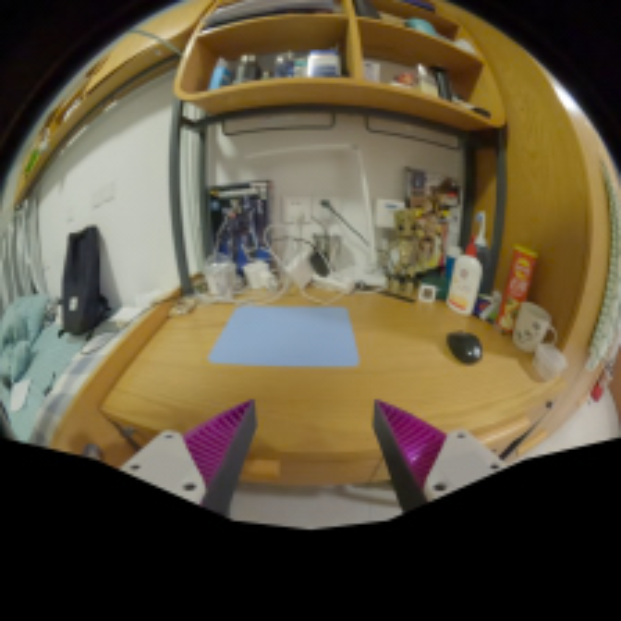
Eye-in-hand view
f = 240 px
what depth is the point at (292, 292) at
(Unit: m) I'd estimate 0.658 meters.
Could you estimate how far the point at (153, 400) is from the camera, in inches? The camera is 12.2 inches from the point at (153, 400).
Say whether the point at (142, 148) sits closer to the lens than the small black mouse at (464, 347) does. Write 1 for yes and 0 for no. 0
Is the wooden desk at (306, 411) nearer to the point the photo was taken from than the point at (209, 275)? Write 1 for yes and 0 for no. 1
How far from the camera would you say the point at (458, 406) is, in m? 0.292 meters or so.
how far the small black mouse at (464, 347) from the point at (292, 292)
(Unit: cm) My estimate is 45.0 centimeters.
